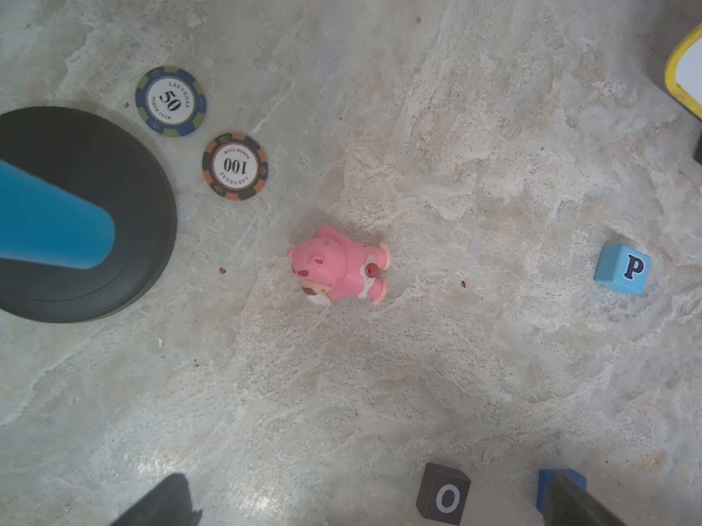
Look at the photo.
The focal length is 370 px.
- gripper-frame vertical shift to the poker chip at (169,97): up: 7.6 cm
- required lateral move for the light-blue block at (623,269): right
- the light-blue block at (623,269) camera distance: 27.4 cm
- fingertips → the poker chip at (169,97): 23.2 cm
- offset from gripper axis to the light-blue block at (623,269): right: 18.7 cm, then down: 3.3 cm
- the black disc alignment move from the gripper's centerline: left: 16.4 cm, then up: 5.6 cm
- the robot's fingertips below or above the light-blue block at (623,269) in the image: below
